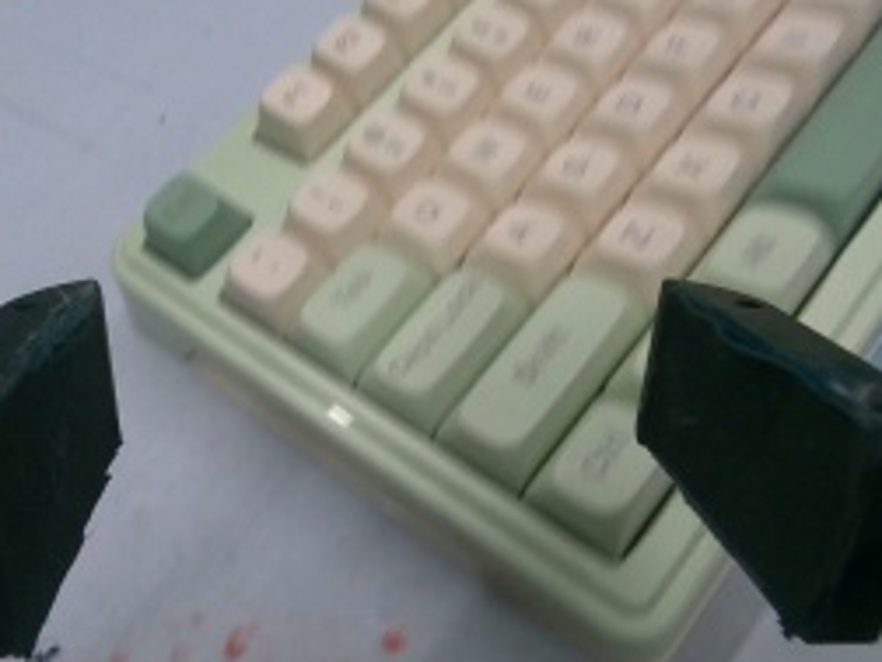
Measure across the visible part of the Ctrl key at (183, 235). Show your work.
Real size ≈ 1.9 cm
Edges: (165, 262), (215, 190)
Apparent size = sqrt((215 - 165)^2 + (262 - 190)^2) = 88 px
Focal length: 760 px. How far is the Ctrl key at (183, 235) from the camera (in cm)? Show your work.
Distance from the camera = focal length * real size / apparent size = 760 * 1.9 / 88 = 16.4 cm
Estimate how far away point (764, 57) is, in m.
0.151
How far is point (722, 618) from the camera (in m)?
0.129
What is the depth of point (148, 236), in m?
0.170
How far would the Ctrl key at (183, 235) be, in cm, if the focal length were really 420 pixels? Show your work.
Distance from the camera = focal length * real size / apparent size = 420 * 1.9 / 88 = 9.1 cm
